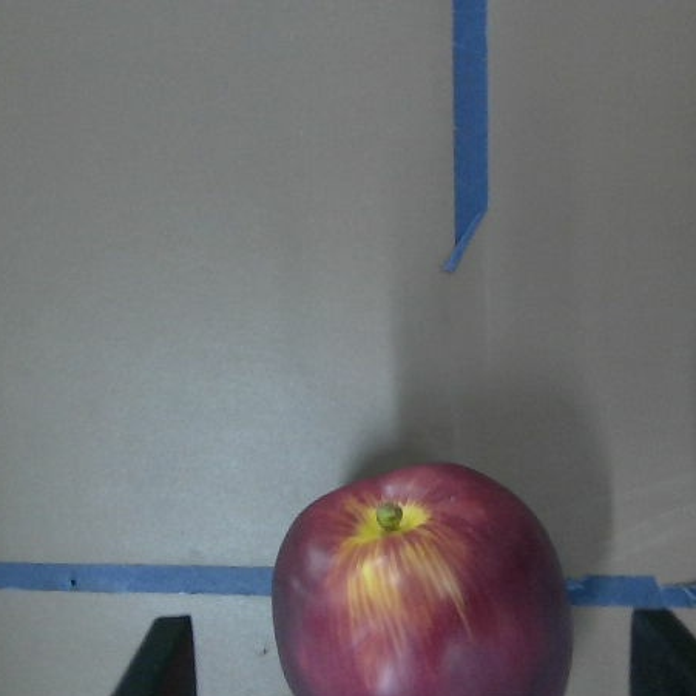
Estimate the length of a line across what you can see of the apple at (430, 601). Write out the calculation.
Actual size: about 7.3 cm
Endpoints: (272, 601), (567, 601)
Size in the image = 567 - 272 = 295 px
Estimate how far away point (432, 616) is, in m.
0.159
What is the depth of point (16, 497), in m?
0.243
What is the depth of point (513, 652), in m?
0.161
